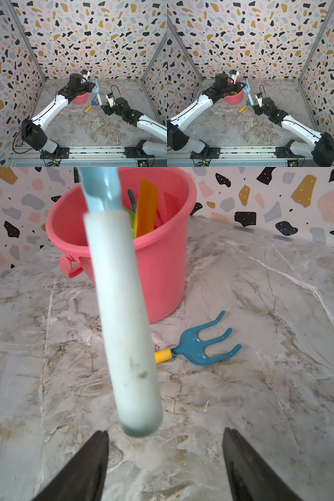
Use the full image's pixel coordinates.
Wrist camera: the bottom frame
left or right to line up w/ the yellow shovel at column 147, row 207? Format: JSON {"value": "left"}
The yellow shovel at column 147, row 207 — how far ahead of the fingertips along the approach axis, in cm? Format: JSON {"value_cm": 27.5}
